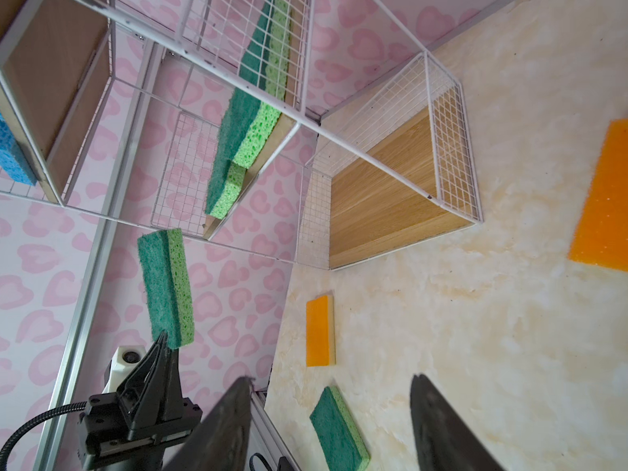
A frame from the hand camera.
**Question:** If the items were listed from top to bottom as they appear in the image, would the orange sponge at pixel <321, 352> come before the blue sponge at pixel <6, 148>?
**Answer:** no

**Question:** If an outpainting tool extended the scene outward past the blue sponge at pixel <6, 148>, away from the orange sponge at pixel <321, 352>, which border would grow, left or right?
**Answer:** left

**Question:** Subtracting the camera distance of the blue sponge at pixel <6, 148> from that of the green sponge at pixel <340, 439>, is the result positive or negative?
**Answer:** positive

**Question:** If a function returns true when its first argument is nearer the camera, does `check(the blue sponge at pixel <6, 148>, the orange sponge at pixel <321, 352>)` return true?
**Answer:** yes

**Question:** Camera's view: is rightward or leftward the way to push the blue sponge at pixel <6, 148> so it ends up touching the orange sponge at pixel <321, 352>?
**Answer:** rightward

